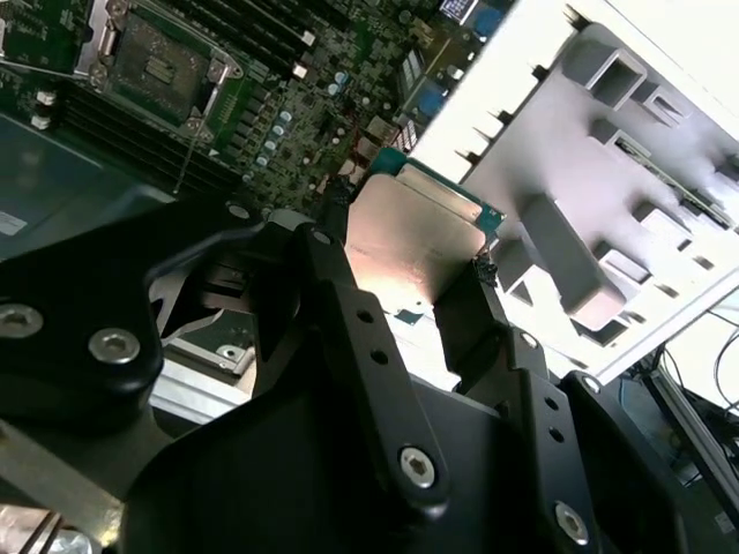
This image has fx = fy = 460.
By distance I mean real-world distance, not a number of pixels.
Straight-line distance, the spot at (307,49) to the spot at (217,141): 10 centimetres.
Measured point to point, the spot at (241,144) and the spot at (439,144) are 20 centimetres apart.
Checking the spot at (554,241) against the spot at (439,144), the one with less depth is the spot at (439,144).
The camera is separated from the spot at (144,119) by 34 centimetres.
In the comparison between the spot at (454,121) and the spot at (241,144), the closer to the camera is the spot at (454,121).
The real-world distance between the spot at (454,121) and the spot at (554,241) is approximately 19 centimetres.
The spot at (217,141) sits 35 centimetres from the camera.
The spot at (307,49) appears at a camera distance of 31 centimetres.
